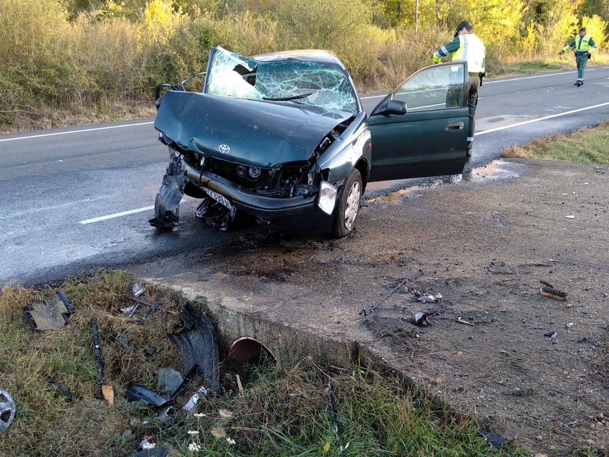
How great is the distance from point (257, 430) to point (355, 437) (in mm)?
509

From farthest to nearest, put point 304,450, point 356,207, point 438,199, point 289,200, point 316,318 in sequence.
point 438,199
point 356,207
point 289,200
point 316,318
point 304,450

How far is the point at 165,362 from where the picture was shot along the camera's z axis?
3.81 meters

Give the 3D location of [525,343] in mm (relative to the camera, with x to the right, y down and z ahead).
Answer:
(1310, 681, 3322)

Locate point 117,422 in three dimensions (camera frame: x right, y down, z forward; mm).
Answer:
(-1055, 1100, 3286)

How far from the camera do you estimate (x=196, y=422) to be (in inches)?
125

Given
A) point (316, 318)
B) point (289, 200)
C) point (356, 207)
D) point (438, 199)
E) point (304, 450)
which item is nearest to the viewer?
point (304, 450)

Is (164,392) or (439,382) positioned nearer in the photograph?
(439,382)

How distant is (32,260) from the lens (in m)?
4.84

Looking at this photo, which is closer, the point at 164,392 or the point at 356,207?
the point at 164,392

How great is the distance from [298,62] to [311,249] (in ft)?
7.30

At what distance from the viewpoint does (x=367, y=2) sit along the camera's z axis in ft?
80.8

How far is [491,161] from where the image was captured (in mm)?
8839

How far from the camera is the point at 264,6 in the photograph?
1081 inches

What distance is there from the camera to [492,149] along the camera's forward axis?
9716 millimetres

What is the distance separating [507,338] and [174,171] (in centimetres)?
309

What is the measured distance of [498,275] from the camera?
4298 millimetres

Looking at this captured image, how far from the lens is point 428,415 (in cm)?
280

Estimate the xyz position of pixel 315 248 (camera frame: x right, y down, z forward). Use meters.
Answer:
(0.10, 0.17, 5.00)

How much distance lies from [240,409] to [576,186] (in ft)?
19.3

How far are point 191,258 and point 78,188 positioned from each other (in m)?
3.00

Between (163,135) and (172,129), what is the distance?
25 cm

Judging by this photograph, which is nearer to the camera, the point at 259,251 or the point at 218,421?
the point at 218,421
